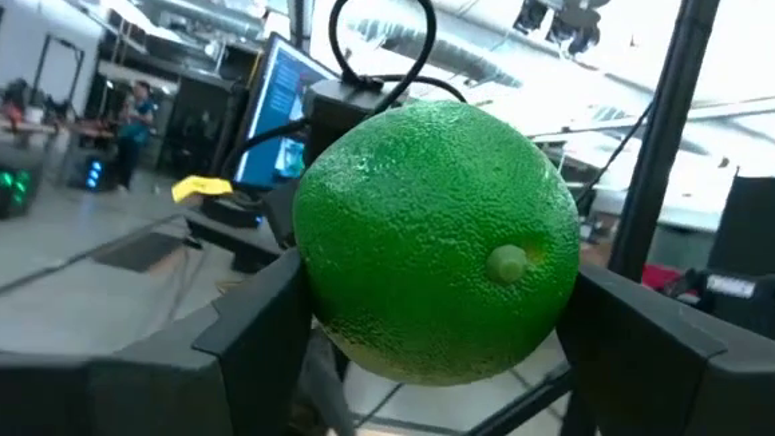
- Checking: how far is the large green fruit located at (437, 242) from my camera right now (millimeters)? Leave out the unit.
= 79
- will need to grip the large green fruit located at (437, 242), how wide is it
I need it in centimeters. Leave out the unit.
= 5.7
